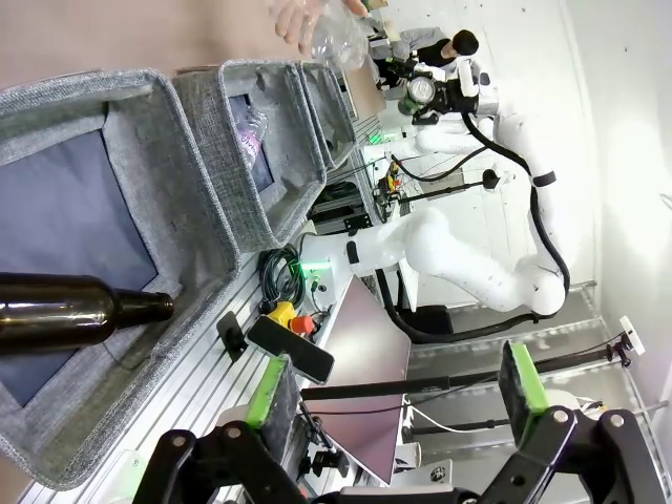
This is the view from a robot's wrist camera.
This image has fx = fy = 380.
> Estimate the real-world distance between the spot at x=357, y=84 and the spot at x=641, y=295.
It's about 266.7 cm.
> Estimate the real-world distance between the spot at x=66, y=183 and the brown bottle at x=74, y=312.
It's about 12.3 cm.
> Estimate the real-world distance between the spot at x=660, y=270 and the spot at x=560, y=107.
It's about 166.4 cm.
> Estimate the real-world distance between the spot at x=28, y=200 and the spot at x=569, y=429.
It's about 35.4 cm.
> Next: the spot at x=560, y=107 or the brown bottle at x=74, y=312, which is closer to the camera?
The brown bottle at x=74, y=312, by the look of it.
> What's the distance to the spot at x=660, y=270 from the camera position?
I'd say 200.2 cm.
